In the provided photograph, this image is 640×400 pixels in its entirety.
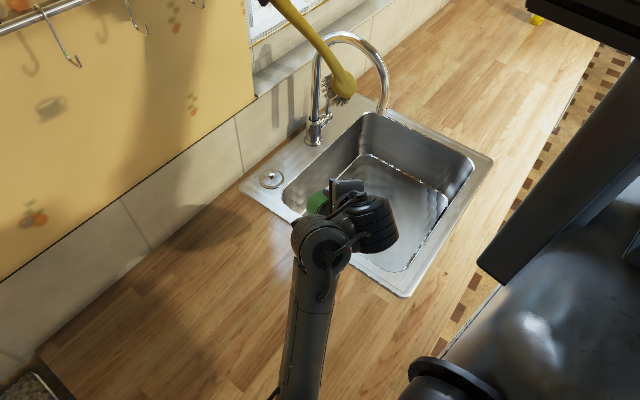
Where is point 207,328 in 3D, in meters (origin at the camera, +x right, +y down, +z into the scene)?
(-0.228, 0.261, 0.772)

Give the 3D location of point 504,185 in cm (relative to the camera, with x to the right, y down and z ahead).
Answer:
(50.5, -4.0, 104.2)

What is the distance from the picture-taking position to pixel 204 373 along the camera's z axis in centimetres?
72.1

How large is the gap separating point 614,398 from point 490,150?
1.023 meters

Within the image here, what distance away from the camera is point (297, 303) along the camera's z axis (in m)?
0.509

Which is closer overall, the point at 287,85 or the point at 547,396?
the point at 547,396

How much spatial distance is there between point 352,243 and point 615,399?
1.048ft

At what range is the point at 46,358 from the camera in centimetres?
72.4

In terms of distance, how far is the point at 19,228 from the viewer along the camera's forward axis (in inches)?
23.03

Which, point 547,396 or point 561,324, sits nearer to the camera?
point 547,396

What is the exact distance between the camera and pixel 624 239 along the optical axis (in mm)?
263

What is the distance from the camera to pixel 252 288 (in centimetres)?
82.8

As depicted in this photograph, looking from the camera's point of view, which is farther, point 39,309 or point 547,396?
point 39,309

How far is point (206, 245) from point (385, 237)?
0.515 m

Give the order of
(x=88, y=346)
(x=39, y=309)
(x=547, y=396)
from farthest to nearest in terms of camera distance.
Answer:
(x=88, y=346)
(x=39, y=309)
(x=547, y=396)

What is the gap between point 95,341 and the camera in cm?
74.7

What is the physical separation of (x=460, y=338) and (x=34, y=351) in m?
0.795

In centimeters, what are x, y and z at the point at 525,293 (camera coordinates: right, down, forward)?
(14.1, 6.4, 26.2)

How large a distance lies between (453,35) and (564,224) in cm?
143.0

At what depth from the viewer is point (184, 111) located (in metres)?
0.739

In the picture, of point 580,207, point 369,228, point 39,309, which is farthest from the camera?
point 39,309

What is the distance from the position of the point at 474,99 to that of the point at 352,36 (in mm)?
651

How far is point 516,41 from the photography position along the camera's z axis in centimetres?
150.2
